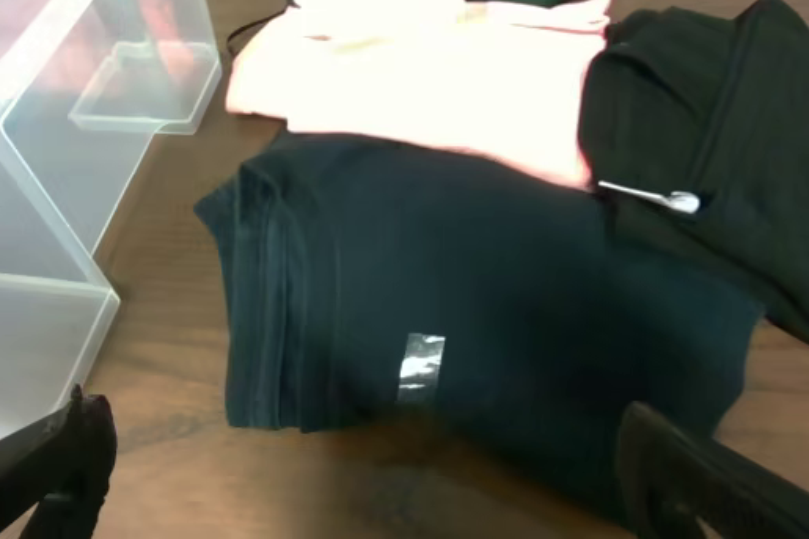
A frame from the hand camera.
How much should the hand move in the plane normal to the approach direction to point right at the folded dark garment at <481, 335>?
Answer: The in-plane displacement from the gripper axis to the folded dark garment at <481, 335> amounts to 3.8 centimetres right and 2.2 centimetres down.
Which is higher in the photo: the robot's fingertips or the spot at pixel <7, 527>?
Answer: In the photo, the robot's fingertips appear higher than the spot at pixel <7, 527>.
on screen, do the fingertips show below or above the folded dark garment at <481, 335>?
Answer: In the image, the fingertips are below the folded dark garment at <481, 335>.
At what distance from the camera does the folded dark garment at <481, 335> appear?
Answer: The camera is 16.6 centimetres from the folded dark garment at <481, 335>.
